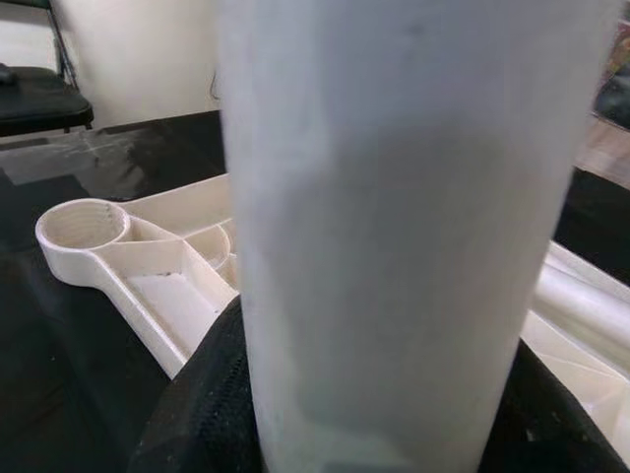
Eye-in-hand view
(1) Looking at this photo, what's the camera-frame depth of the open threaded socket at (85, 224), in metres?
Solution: I'd say 0.288 metres.
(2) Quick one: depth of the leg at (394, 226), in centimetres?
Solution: I'd estimate 5.0 centimetres.
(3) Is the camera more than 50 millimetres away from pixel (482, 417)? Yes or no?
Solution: yes
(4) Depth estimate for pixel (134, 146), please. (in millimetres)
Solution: Around 427 millimetres.
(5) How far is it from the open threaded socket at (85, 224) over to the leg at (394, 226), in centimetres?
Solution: Around 29.5 centimetres.
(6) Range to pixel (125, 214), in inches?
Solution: Estimated at 11.6 inches.
